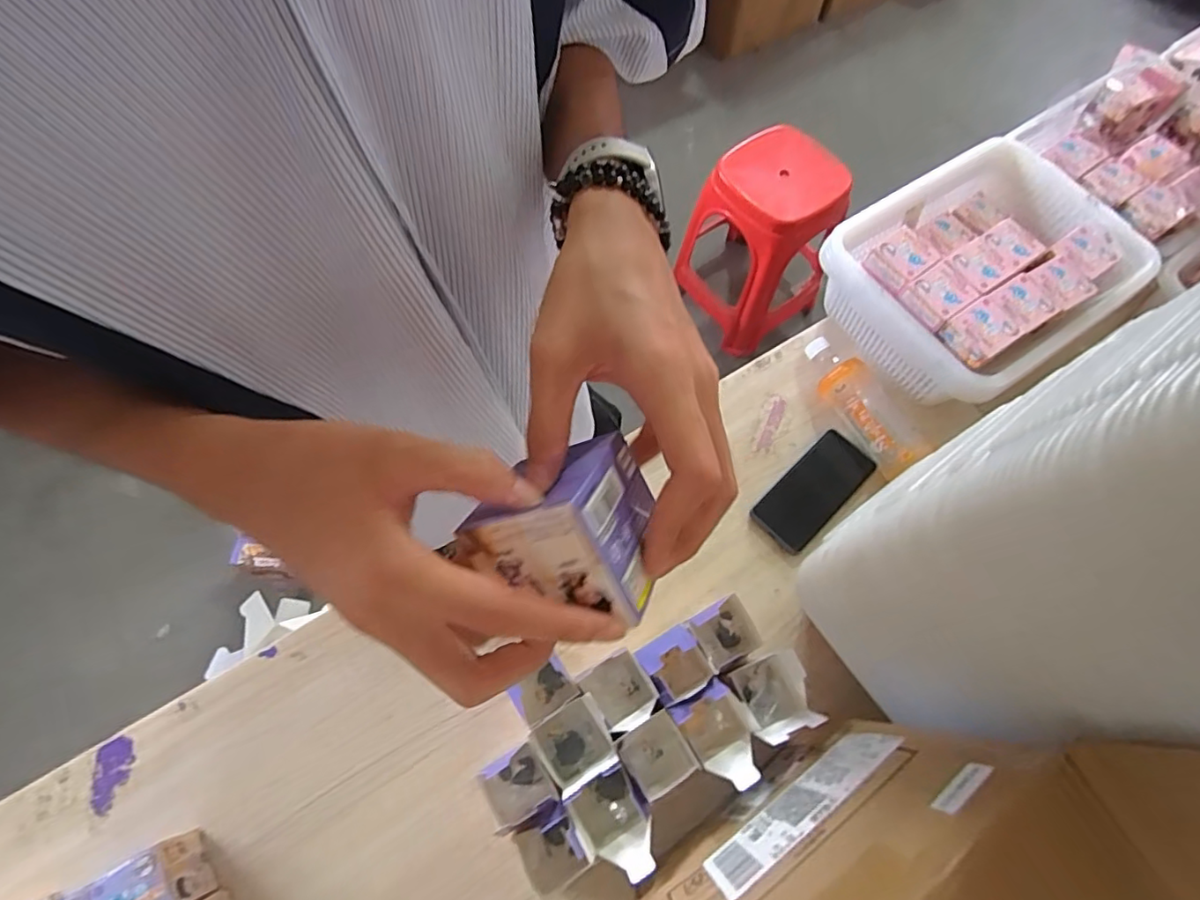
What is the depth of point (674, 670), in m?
0.535
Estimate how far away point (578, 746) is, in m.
0.518
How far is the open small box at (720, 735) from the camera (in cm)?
55.0
